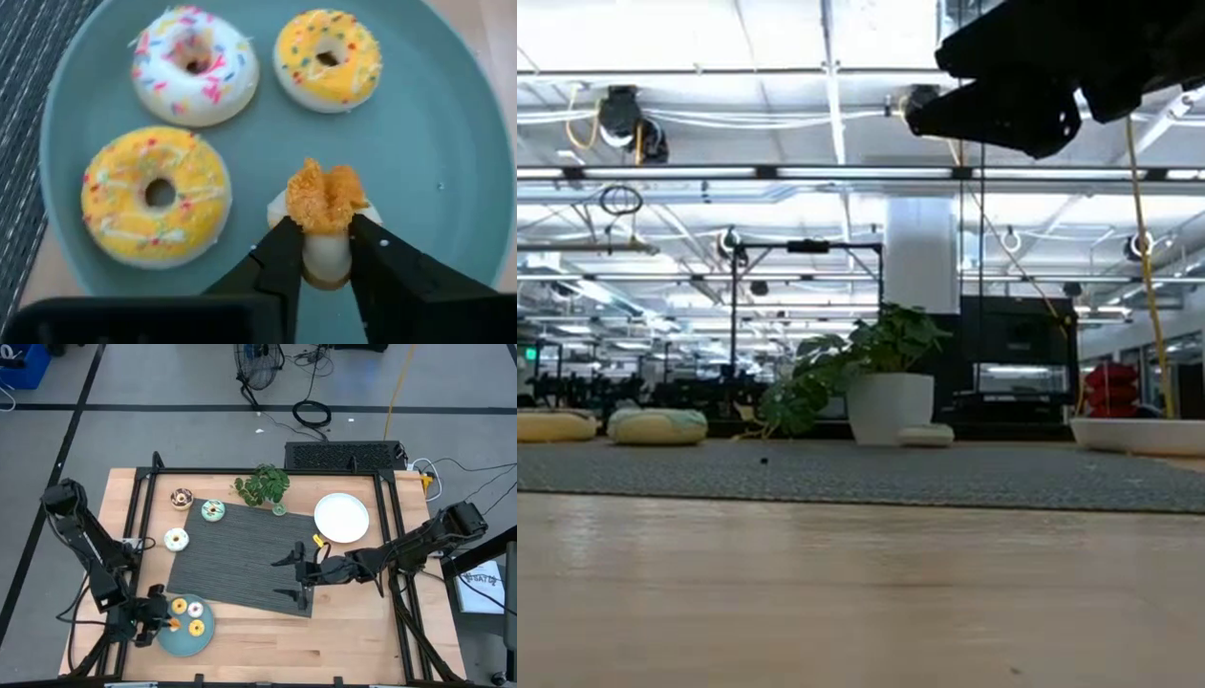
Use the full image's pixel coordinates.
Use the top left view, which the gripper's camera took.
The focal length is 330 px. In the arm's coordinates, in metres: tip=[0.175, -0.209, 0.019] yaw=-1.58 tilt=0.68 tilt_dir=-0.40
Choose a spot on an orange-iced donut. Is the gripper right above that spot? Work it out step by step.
Orange-iced donut: pixel (325, 198)
Spot straight below the gripper: (320, 222)
Error right in the image ~ -0.001 m
Error up in the image ~ 0.006 m
Image right, in the arm's axes = (cos(yaw), sin(yaw)) = (cos(-1.58), sin(-1.58)) = (-0.009, -1.000)
Image up, in the arm's axes = (-sin(yaw), cos(yaw)) = (1.000, -0.009)
Move = error right * image right + error up * image up = -0.001 * (-0.009, -1.000) + 0.006 * (1.000, -0.009) = (0.006, 0.001) m
Target = tip + move = (0.175, -0.209) + (0.006, 0.001) = (0.181, -0.208) m
Length of the move = sqrt(0.006**2 + 0.001**2) = 0.006 m
Lined up (within 0.02 m)? 0.006 < 0.02, so yes
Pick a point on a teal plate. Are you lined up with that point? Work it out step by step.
Teal plate: pixel (449, 172)
Spot straight below the gripper: (320, 222)
Error right in the image ~ 0.070 m
Error up in the image ~ 0.025 m
Image right, in the arm's axes = (cos(yaw), sin(yaw)) = (cos(-1.58), sin(-1.58)) = (-0.009, -1.000)
Image up, in the arm's axes = (-sin(yaw), cos(yaw)) = (1.000, -0.009)
Move = error right * image right + error up * image up = 0.070 * (-0.009, -1.000) + 0.025 * (1.000, -0.009) = (0.024, -0.070) m
Target = tip + move = (0.175, -0.209) + (0.024, -0.070) = (0.199, -0.279) m
Length of the move = sqrt(0.024**2 + (-0.070)**2) = 0.074 m
Lined up (within 0.02 m)? 0.074 >= 0.02, so no
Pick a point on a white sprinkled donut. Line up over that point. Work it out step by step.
White sprinkled donut: pixel (195, 63)
Spot straight below the gripper: (320, 222)
Error right in the image ~ -0.044 m
Error up in the image ~ 0.065 m
Image right, in the arm's axes = (cos(yaw), sin(yaw)) = (cos(-1.58), sin(-1.58)) = (-0.009, -1.000)
Image up, in the arm's axes = (-sin(yaw), cos(yaw)) = (1.000, -0.009)
Move = error right * image right + error up * image up = -0.044 * (-0.009, -1.000) + 0.065 * (1.000, -0.009) = (0.065, 0.043) m
Target = tip + move = (0.175, -0.209) + (0.065, 0.043) = (0.240, -0.166) m
Length of the move = sqrt(0.065**2 + 0.043**2) = 0.078 m
Lined up before the move (within 0.02 m)? 0.078 >= 0.02, so no
